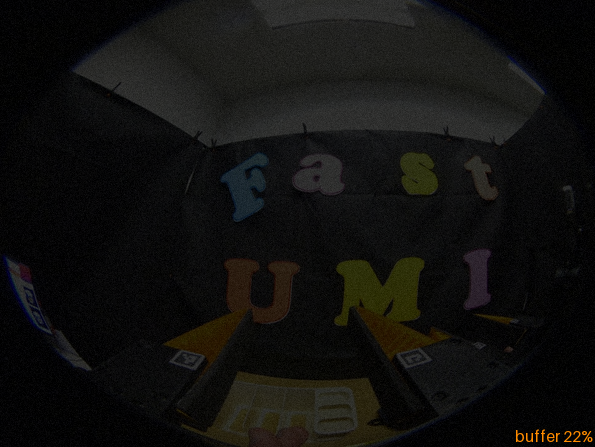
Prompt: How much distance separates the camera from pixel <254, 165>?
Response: approx. 779 millimetres

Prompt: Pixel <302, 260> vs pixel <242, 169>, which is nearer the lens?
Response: pixel <302, 260>

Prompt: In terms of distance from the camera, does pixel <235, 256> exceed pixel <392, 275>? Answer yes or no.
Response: yes

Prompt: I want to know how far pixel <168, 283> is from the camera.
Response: approx. 669 millimetres

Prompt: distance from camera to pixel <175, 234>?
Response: approx. 720 millimetres

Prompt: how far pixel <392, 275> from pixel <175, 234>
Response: approx. 856 millimetres

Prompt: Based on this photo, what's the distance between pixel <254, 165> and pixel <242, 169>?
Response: approx. 55 millimetres

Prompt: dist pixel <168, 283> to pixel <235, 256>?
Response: approx. 354 millimetres

